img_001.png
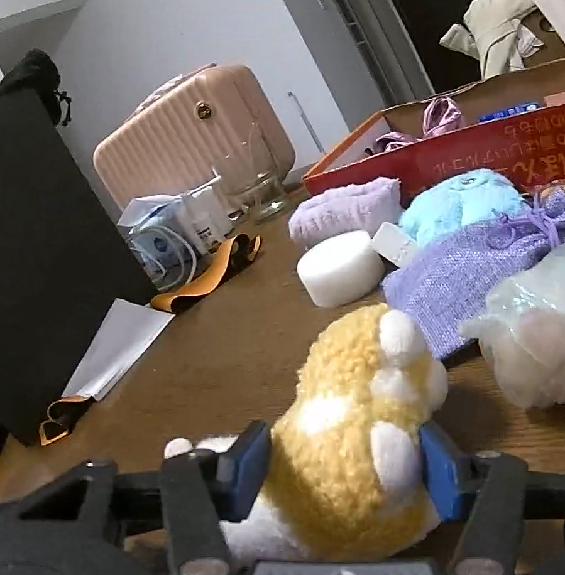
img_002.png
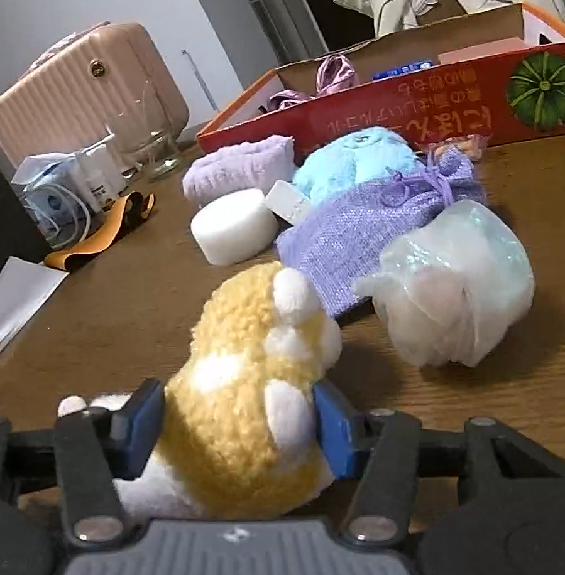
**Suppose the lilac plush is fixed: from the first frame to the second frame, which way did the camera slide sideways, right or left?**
right

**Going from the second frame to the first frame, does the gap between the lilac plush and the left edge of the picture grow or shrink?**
grow

